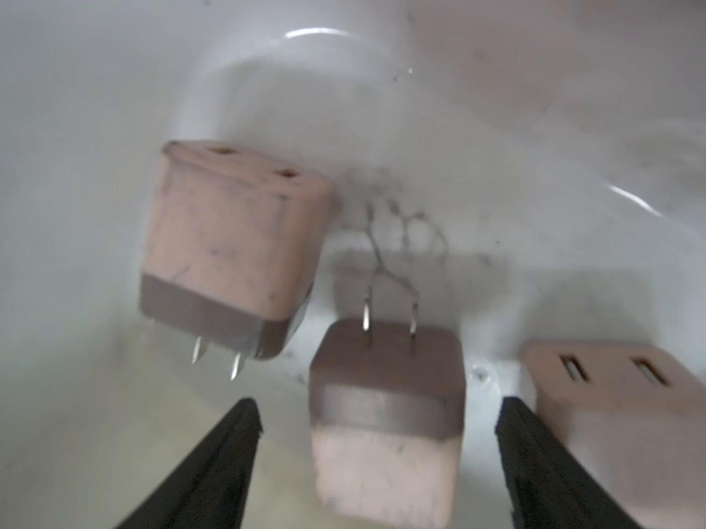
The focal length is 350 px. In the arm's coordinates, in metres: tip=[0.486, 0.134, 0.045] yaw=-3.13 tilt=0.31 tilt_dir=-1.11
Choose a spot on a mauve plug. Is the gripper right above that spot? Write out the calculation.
Mauve plug: pixel (383, 427)
Where the gripper would land: (381, 424)
Error right in the picture ≈ 0.001 m
Error up in the picture ≈ 0.005 m
Picture right, in the arm's axes = (cos(yaw), sin(yaw)) = (cos(-3.13), sin(-3.13)) = (-1.000, -0.012)
Picture up, in the arm's axes = (-sin(yaw), cos(yaw)) = (0.012, -1.000)
Move = error right × picture right + error up × picture up = 0.001 × (-1.000, -0.012) + 0.005 × (0.012, -1.000) = (-0.001, -0.005) m
New position = tip + move = (0.486, 0.134) + (-0.001, -0.005) = (0.485, 0.129) m
Distance to move = √((-0.001)² + (-0.005)²) = 0.005 m
Lined up (within 0.02 m)? 0.005 < 0.02, so yes
